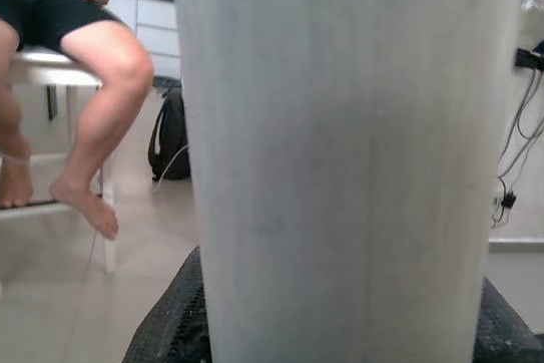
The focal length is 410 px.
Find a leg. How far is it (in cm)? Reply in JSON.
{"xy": [103, 45], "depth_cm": 94.0}
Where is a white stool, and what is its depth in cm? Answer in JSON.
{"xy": [34, 67], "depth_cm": 93.4}
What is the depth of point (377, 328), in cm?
5.3
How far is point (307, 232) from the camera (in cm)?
5.2
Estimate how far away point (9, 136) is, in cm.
90.8
